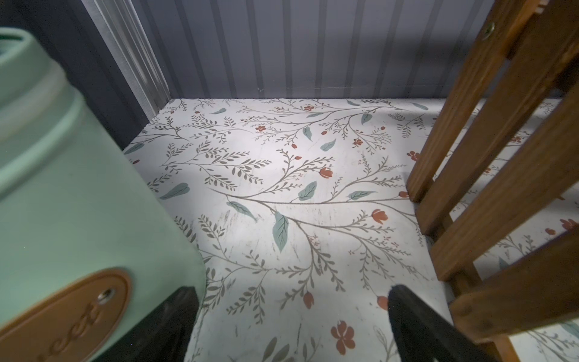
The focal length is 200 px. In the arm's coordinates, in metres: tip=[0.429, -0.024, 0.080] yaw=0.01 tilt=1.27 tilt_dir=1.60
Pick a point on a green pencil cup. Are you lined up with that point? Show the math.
Green pencil cup: pixel (79, 187)
Spot straight below the gripper: (294, 331)
Error right in the picture ~ -0.068 m
Error up in the picture ~ 0.014 m
Picture right, in the arm's axes = (cos(yaw), sin(yaw)) = (cos(0.01), sin(0.01)) = (1.000, 0.010)
Picture up, in the arm's axes = (-sin(yaw), cos(yaw)) = (-0.010, 1.000)
Move = error right * picture right + error up * picture up = -0.068 * (1.000, 0.010) + 0.014 * (-0.010, 1.000) = (-0.068, 0.013) m
New position = tip + move = (0.429, -0.024) + (-0.068, 0.013) = (0.361, -0.011) m
Distance to move = sqrt((-0.068)**2 + 0.013**2) = 0.069 m
Lined up (within 0.02 m)? 0.069 >= 0.02, so no
